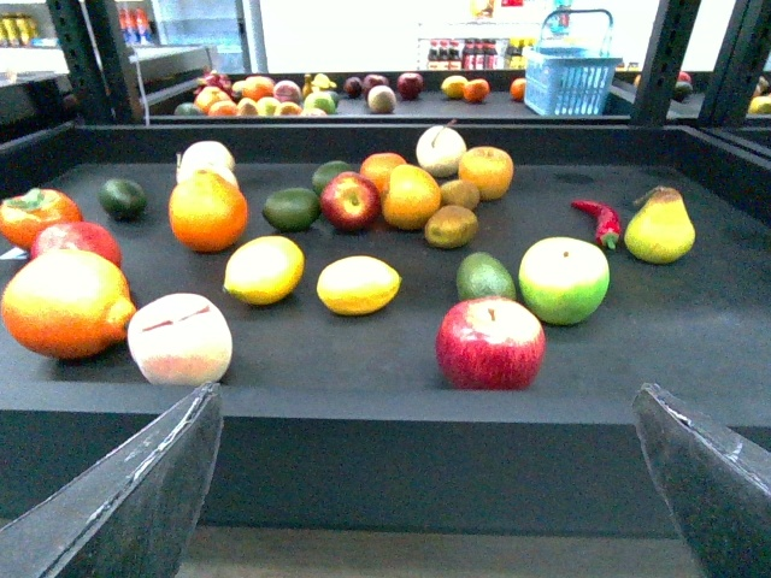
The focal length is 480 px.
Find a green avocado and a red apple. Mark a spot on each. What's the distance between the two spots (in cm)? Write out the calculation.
Green avocado: at (483, 276), depth ~ 47.8 cm
Red apple: at (490, 340), depth ~ 35.0 cm
Difference across the image ~ 5.6 cm
Depth difference = 47.8 - 35.0 = 12.8 cm
Total distance = sqrt(difference across the image**2 + depth difference**2) = sqrt(5.6**2 + 12.8**2) = 14.0 cm
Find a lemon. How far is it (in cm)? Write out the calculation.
Pixel: (359, 283)
Opposite edges: (317, 285), (399, 285)
Size in the image = 399 - 317 = 82 px
True size ~ 8.4 cm
Distance from the camera = focal length * true size / size in the image = 480 * 8.4 / 82 = 49.2 cm
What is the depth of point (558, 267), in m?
0.459
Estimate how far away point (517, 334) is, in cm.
35.6
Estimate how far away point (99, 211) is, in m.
0.737
